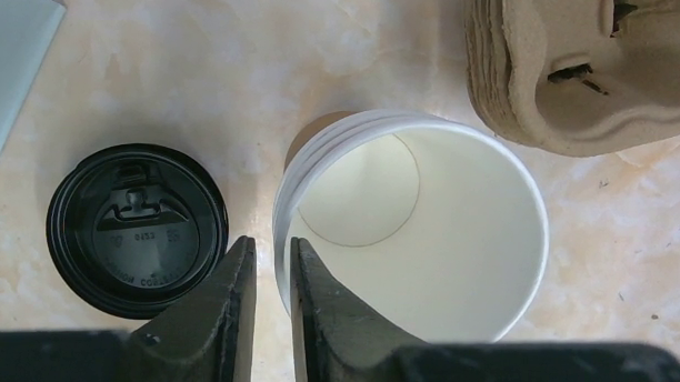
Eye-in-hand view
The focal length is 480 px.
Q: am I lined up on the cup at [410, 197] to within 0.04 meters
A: No
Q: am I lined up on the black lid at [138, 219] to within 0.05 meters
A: No
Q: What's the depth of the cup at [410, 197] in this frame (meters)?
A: 0.221 meters
